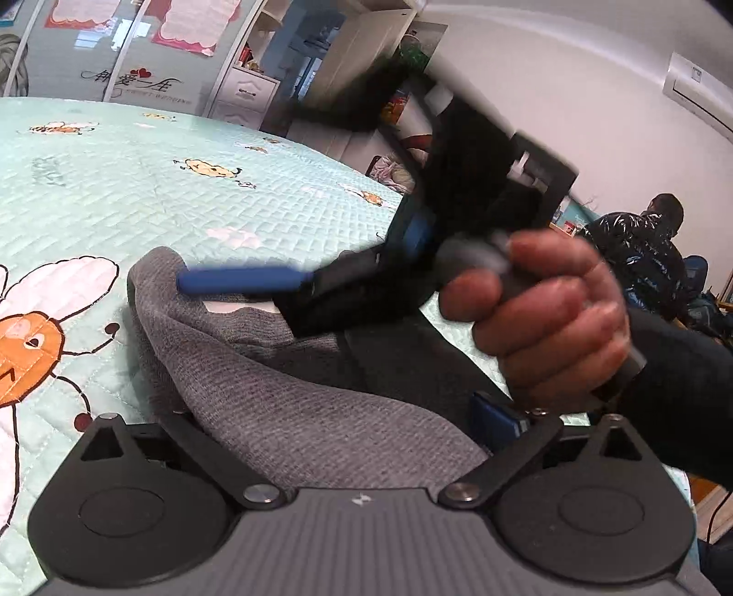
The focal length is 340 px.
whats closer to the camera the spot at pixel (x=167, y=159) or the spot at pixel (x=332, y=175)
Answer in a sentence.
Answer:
In the comparison between the spot at pixel (x=167, y=159) and the spot at pixel (x=332, y=175), the closer to the camera is the spot at pixel (x=167, y=159).
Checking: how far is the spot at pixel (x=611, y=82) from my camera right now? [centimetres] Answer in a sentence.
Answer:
The photo places the spot at pixel (x=611, y=82) at a depth of 139.4 cm.
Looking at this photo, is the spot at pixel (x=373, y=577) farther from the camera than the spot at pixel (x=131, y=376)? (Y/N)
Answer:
N
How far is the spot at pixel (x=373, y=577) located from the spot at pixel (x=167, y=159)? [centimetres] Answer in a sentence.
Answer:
Measured in 3D, the distance from the spot at pixel (x=373, y=577) to the spot at pixel (x=167, y=159) is 58.3 cm.
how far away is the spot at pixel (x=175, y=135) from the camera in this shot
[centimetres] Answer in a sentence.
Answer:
Seen from the camera, the spot at pixel (x=175, y=135) lies at a depth of 61.7 cm.
